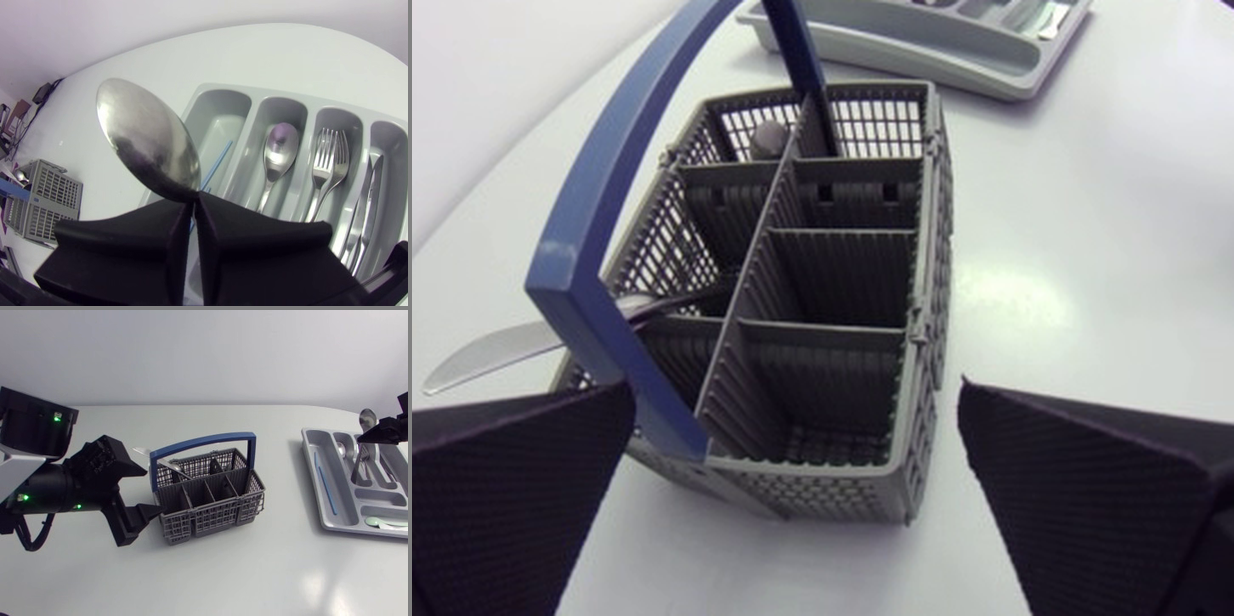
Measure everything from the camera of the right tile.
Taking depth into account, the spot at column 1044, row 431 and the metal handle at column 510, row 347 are 17.4cm apart.
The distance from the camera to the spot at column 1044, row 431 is 7.6cm.
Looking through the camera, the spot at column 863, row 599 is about 23.5cm away.
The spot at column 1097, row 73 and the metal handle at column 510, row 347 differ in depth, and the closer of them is the metal handle at column 510, row 347.
